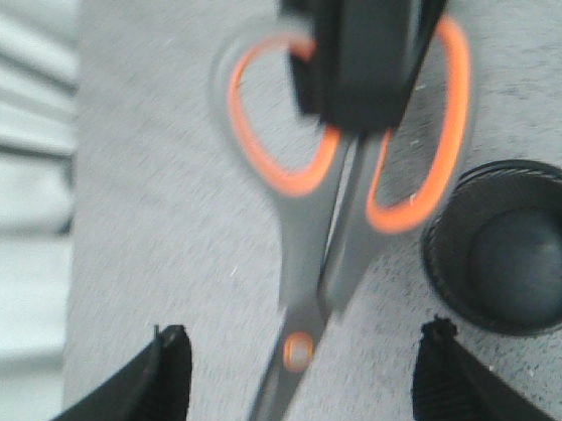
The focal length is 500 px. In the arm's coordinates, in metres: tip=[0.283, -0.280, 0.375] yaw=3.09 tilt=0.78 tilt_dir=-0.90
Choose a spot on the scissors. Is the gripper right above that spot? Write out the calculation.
Scissors: at (327, 256)
Going straight down, the gripper lands at: (507, 343)
Error right in the image ≈ -0.012 m
Error up in the image ≈ 0.029 m
Image right, in the arm's axes = (cos(yaw), sin(yaw)) = (cos(3.09), sin(3.09)) = (-0.999, 0.052)
Image up, in the arm's axes = (-sin(yaw), cos(yaw)) = (-0.052, -0.999)
Move = error right · image right + error up · image up = -0.012 · (-0.999, 0.052) + 0.029 · (-0.052, -0.999) = (0.010, -0.030) m
Target = tip + move = (0.283, -0.280) + (0.010, -0.030) = (0.293, -0.310) m
Distance to move = √(0.010² + (-0.030)²) = 0.032 m
Lined up (within 0.02 m)? 0.032 ≥ 0.02, so no
